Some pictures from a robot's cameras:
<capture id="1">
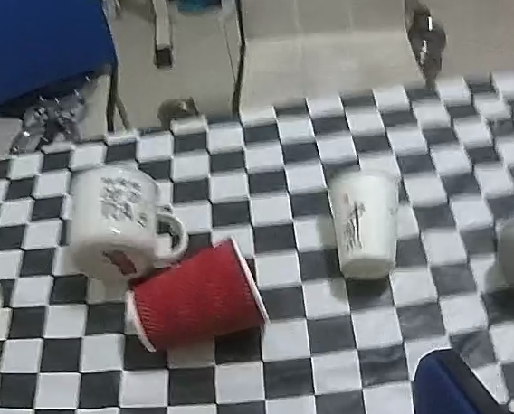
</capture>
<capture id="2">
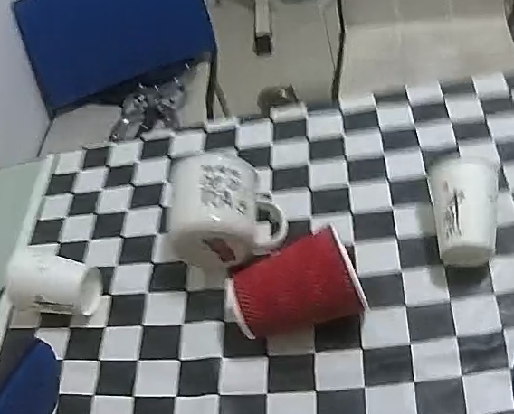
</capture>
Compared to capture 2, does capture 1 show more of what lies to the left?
no
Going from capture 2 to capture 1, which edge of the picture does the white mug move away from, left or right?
right
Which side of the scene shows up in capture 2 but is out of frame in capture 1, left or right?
left
